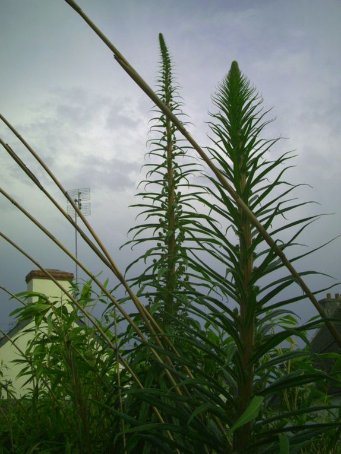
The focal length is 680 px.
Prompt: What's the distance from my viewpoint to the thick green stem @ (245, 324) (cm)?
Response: Around 321.5 centimetres.

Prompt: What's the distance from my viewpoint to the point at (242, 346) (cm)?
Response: Around 317.1 centimetres.

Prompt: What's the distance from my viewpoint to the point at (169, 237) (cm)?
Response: Around 379.0 centimetres.

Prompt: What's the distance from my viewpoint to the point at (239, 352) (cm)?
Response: Around 318.5 centimetres.

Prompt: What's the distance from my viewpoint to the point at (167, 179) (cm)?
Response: Around 399.5 centimetres.

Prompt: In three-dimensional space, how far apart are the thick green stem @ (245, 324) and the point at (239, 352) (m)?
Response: Around 0.130 metres.

